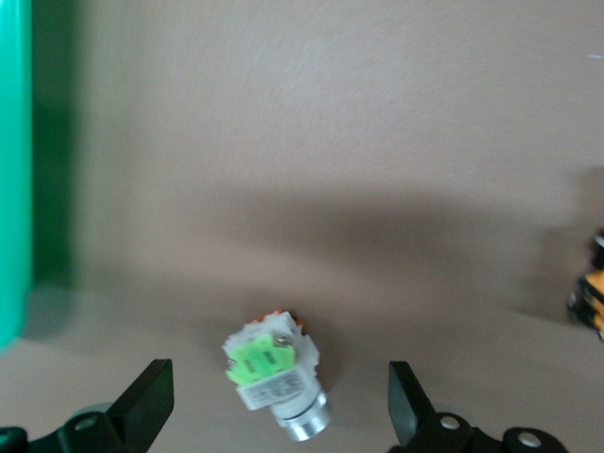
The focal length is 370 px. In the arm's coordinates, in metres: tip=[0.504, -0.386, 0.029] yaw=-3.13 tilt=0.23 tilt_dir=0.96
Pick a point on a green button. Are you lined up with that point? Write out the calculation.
Green button: at (274, 370)
Spot straight below the gripper: (290, 340)
Error right in the picture ~ -0.008 m
Error up in the picture ~ -0.015 m
Picture right, in the arm's axes = (cos(yaw), sin(yaw)) = (cos(-3.13), sin(-3.13)) = (-1.000, -0.012)
Picture up, in the arm's axes = (-sin(yaw), cos(yaw)) = (0.012, -1.000)
Move = error right * picture right + error up * picture up = -0.008 * (-1.000, -0.012) + (-0.015) * (0.012, -1.000) = (0.008, 0.015) m
New position = tip + move = (0.504, -0.386) + (0.008, 0.015) = (0.512, -0.371) m
Distance to move = sqrt(0.008**2 + 0.015**2) = 0.017 m
Lined up (within 0.02 m)? 0.017 < 0.02, so yes
